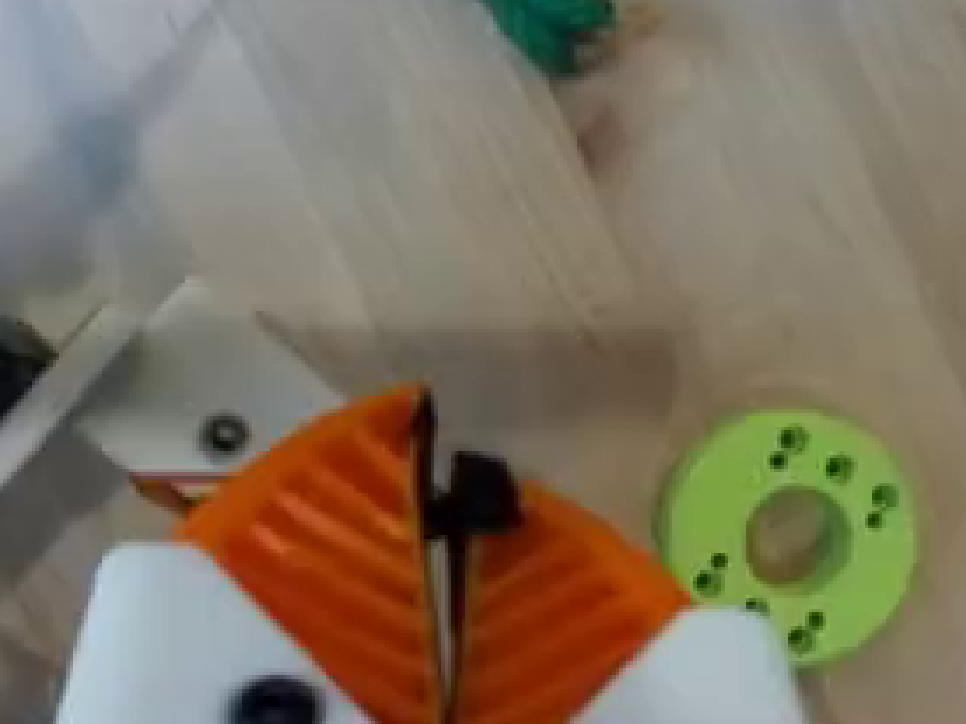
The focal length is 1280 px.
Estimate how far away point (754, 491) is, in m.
0.437
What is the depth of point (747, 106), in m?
0.452
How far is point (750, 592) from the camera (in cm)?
43.8
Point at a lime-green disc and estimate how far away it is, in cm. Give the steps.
Location: (796, 459)
Opposite edges: (689, 454), (902, 596)
Apparent size = √((902 - 689)² + (596 - 454)²) = 256 px
Actual size ≈ 8.9 cm
Depth = focal length · actual size / apparent size = 1280 · 8.9 / 256 = 44.5 cm
